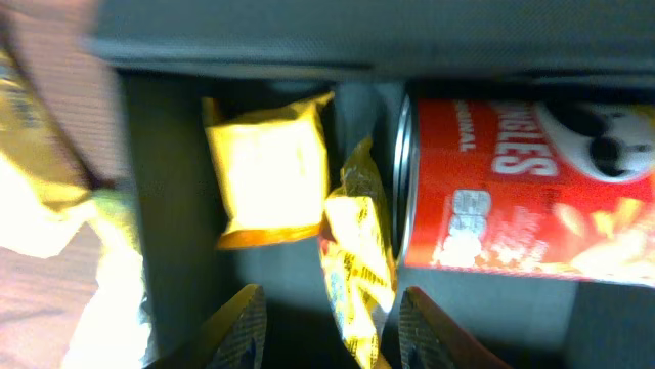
A tight bounding box around the chip can at 512,195 must grow to also include the crumpled yellow packet at 358,247. Which side edge has to be pushed outward, the right or left one?
=> Left.
Turning the picture a quarter turn counterclockwise, is the flat yellow packet at 269,170 then above or below the chip can at 512,195?
=> Below.
Reading the picture as a north-up map, is the flat yellow packet at 269,170 further north than the crumpled yellow packet at 358,247?
=> Yes.
Pulled directly away from the camera, would the flat yellow packet at 269,170 lead the way ahead of the chip can at 512,195?
=> Yes.
Assuming they are the same real size, which would fill less of this camera's frame, the flat yellow packet at 269,170 or the chip can at 512,195?
=> The flat yellow packet.
With a dark bar growing down from the image's top, would the flat yellow packet at 269,170 stay uncovered longer than the crumpled yellow packet at 358,247?
=> No.
